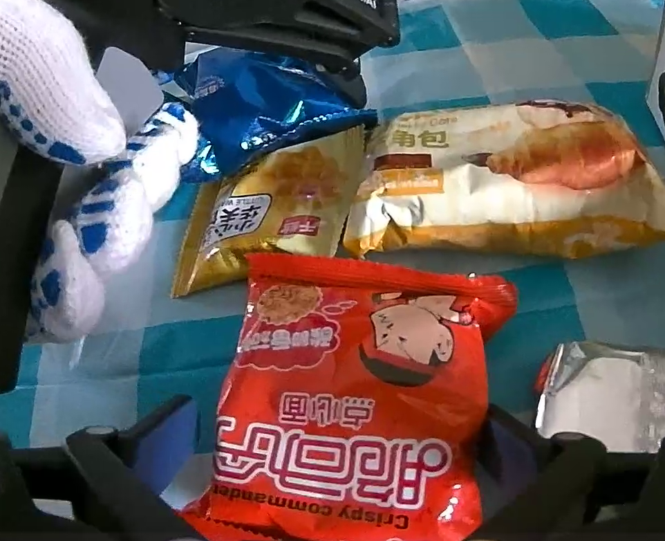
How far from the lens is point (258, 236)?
7.70 inches

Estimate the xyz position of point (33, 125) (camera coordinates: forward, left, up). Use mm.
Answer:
(87, 59, 29)

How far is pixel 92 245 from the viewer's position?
0.108 meters

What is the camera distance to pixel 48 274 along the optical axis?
3.88 inches

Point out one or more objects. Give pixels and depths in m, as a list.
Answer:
- gold packet (261, 212): 0.203 m
- croissant pack (510, 184): 0.159 m
- red packet (358, 405): 0.123 m
- checked cloth (496, 25): 0.293 m
- silver pouch (628, 398): 0.123 m

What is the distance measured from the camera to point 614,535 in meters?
0.052

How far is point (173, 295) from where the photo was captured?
0.700 ft

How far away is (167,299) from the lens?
0.214m

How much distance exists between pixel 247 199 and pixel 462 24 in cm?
19.6

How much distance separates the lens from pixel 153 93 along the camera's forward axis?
152 millimetres

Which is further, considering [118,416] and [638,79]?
[638,79]

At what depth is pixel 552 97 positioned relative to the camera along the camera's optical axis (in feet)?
0.801

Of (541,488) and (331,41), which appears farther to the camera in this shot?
(331,41)

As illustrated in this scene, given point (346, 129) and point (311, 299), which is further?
point (346, 129)

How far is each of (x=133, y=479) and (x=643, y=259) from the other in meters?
0.191

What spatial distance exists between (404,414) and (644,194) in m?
0.107

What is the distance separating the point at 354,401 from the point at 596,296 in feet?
0.353

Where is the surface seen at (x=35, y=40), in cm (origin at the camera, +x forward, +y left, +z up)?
(7.9, 5.7, 4.4)
